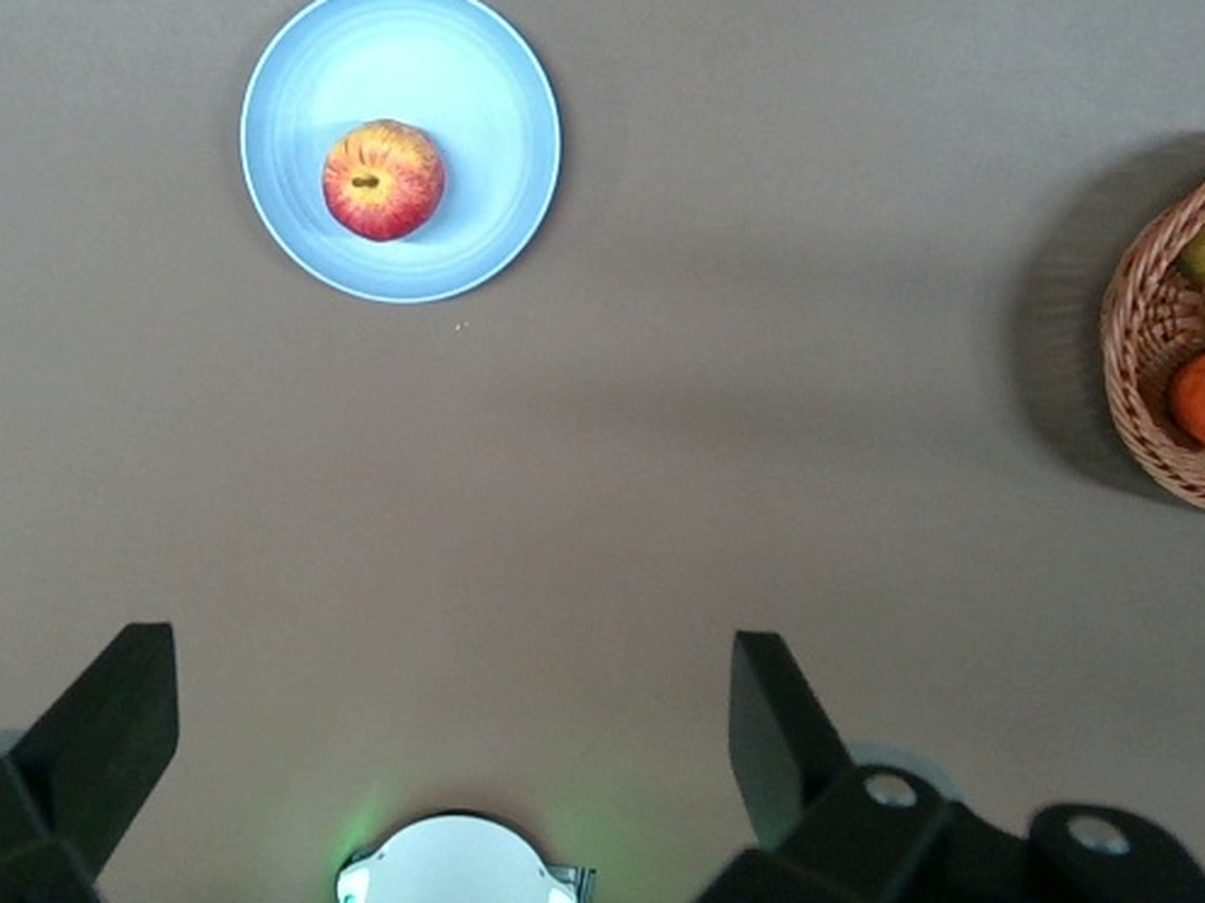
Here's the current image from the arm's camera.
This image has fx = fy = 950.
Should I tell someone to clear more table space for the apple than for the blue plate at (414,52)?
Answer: no
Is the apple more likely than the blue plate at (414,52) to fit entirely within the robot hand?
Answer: yes
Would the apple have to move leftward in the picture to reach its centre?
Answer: no
